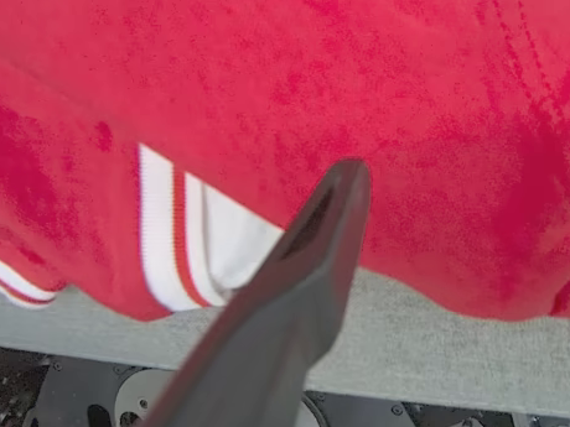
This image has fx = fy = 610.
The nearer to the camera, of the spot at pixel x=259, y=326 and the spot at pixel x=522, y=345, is the spot at pixel x=259, y=326.
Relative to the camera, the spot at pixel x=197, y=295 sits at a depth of 17 centimetres.
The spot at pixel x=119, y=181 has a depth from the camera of 17 centimetres.
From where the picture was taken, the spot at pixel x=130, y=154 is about 17 centimetres away.
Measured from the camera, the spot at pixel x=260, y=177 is 15 centimetres away.
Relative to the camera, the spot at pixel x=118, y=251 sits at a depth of 18 centimetres.
